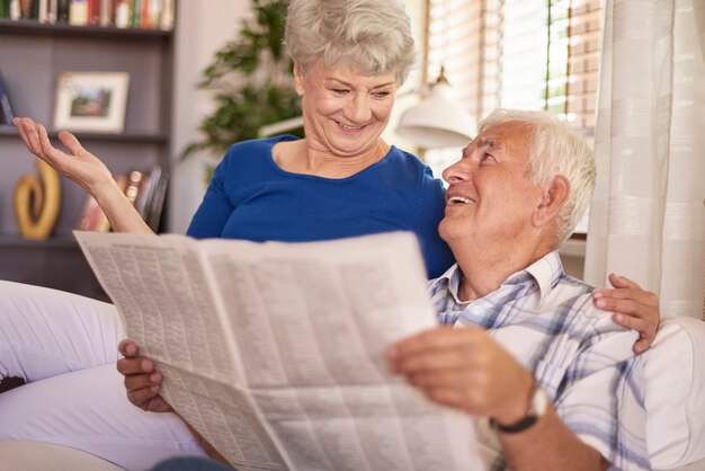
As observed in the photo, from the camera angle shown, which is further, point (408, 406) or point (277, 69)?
point (277, 69)

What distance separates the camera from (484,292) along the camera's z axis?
135cm

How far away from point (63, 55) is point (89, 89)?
0.75 feet

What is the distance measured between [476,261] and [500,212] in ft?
0.28

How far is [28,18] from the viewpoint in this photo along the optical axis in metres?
3.71

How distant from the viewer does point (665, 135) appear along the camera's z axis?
5.38ft

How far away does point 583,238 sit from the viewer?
7.52ft

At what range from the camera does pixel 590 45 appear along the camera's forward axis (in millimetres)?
2584

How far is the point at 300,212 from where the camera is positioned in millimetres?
1635

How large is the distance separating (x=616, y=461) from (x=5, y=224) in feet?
11.2

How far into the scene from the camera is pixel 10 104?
12.8ft

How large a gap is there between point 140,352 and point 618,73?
1.10 metres

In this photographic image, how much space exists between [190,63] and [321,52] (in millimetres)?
2519

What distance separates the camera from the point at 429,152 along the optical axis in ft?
12.1

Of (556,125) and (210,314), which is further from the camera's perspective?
(556,125)

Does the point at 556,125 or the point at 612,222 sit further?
the point at 612,222

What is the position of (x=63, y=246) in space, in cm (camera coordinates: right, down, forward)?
(-121, 4, 364)

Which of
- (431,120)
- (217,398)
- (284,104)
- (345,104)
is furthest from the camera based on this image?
(284,104)

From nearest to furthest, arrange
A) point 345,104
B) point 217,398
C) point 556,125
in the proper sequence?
point 217,398 → point 556,125 → point 345,104

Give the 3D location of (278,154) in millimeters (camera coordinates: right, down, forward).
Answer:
(-152, -165, 1781)

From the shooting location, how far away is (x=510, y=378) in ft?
2.53

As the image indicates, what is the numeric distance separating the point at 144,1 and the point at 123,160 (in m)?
0.72

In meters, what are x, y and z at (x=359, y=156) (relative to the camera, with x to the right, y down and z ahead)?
(0.01, -0.16, 1.71)
